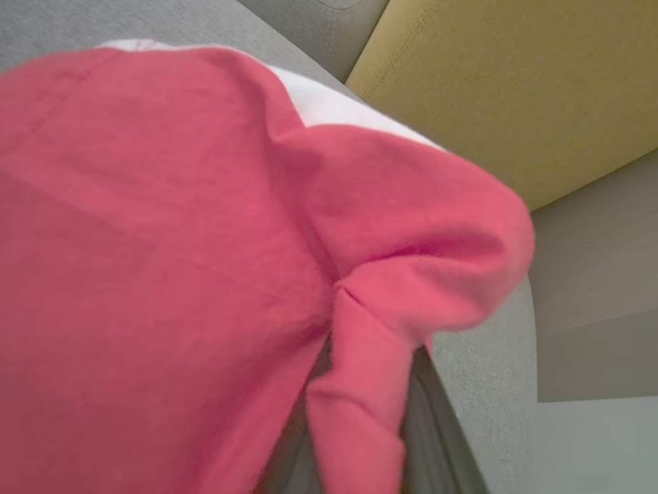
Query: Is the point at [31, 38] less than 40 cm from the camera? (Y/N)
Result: Y
